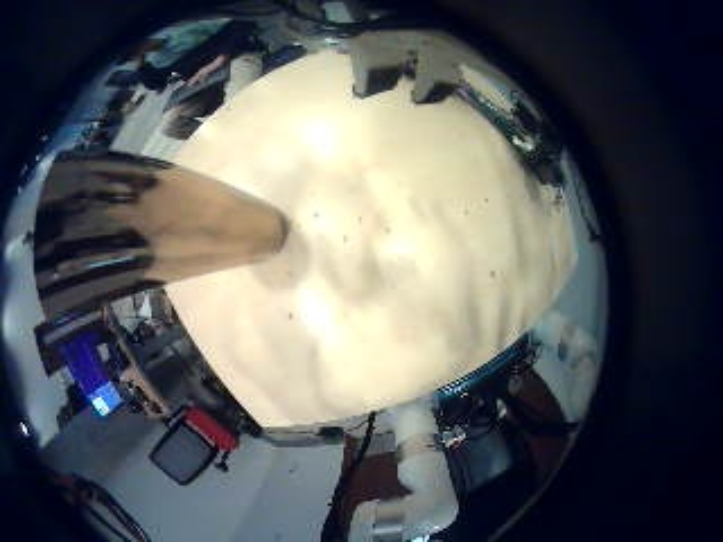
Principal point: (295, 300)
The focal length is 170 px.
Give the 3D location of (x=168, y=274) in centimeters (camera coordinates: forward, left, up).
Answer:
(10.1, 9.3, 1.9)

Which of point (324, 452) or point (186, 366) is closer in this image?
point (324, 452)

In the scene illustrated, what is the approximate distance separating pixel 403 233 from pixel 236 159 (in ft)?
1.02

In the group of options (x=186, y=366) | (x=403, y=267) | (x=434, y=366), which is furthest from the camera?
(x=186, y=366)

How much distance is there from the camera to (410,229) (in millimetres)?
207

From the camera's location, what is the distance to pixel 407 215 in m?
0.20

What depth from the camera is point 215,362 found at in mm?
398

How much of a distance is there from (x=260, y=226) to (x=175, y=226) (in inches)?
4.38

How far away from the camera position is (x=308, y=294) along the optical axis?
0.28 metres

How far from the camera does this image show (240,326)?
1.110 ft

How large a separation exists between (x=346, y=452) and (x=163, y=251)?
1862 mm

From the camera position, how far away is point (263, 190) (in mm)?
247

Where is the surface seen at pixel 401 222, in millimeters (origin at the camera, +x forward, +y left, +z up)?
(208, -148, 114)

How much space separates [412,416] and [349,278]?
311 millimetres

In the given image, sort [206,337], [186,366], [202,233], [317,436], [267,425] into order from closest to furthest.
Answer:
[202,233] < [206,337] < [267,425] < [317,436] < [186,366]

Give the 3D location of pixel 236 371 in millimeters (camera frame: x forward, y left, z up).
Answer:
(385, 155, -176)

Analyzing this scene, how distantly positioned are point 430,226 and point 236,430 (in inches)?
64.43

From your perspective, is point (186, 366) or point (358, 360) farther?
point (186, 366)

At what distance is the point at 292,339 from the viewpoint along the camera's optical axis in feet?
1.03

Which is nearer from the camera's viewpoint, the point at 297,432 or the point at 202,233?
the point at 202,233

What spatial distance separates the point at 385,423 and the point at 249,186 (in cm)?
184.7

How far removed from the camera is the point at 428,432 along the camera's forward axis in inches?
8.35

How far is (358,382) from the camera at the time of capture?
0.994ft
